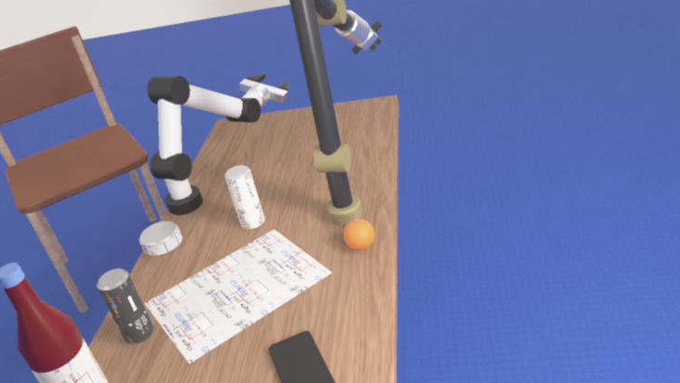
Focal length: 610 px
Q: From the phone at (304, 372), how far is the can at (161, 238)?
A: 50 centimetres
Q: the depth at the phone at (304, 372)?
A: 93 centimetres
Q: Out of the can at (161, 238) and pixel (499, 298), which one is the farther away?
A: pixel (499, 298)
